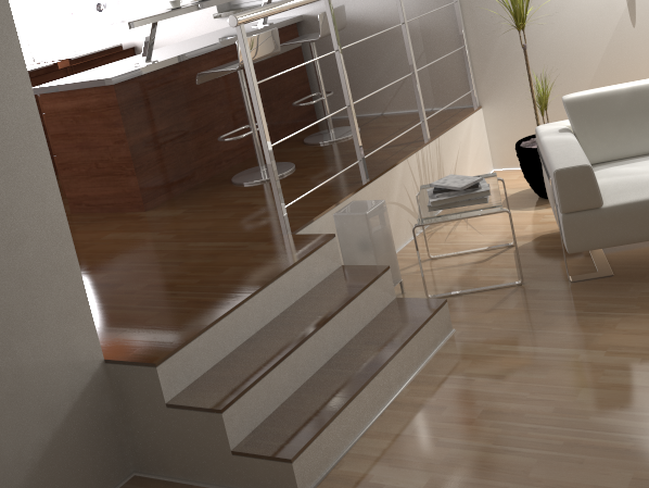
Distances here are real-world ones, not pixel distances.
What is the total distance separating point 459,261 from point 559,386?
1.46m

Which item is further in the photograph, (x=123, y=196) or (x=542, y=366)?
(x=123, y=196)

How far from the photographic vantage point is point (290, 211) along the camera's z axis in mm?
4846

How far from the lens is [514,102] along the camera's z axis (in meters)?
6.11

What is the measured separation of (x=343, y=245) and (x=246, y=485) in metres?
1.47

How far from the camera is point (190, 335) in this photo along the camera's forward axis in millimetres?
3594

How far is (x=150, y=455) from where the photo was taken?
11.9 feet

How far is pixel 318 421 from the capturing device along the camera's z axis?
3.43 m

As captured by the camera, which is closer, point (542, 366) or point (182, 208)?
point (542, 366)

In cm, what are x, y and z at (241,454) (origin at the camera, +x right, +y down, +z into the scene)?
(-27, 69, 335)

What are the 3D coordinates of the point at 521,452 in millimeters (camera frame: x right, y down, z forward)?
(645, 669, 3238)

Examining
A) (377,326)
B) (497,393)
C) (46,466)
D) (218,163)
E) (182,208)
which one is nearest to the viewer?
(46,466)

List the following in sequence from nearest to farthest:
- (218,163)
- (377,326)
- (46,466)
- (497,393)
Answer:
(46,466), (497,393), (377,326), (218,163)

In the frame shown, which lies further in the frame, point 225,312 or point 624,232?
point 624,232

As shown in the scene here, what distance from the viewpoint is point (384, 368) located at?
3722 millimetres

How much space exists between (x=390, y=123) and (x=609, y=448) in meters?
3.53

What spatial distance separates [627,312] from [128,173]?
2.86 meters

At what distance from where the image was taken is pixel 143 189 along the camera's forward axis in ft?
18.0

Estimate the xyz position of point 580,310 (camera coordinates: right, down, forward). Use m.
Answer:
(1.09, 0.28, 4.11)

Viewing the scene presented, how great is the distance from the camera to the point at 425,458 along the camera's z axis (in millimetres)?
3341

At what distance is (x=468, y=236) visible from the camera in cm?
528

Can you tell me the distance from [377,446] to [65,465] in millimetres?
1063

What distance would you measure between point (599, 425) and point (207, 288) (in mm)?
1641
